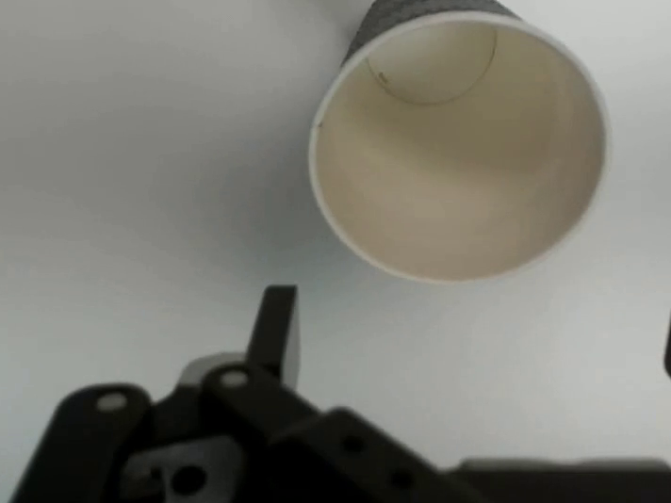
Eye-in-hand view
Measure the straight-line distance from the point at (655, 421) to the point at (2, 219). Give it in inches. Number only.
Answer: 16.3
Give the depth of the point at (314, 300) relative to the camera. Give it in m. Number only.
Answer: 0.403
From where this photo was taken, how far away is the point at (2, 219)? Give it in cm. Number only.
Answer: 38.0
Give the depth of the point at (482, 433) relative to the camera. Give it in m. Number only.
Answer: 0.457
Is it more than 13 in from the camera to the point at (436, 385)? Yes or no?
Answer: Yes
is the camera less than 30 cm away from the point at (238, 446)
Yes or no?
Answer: Yes
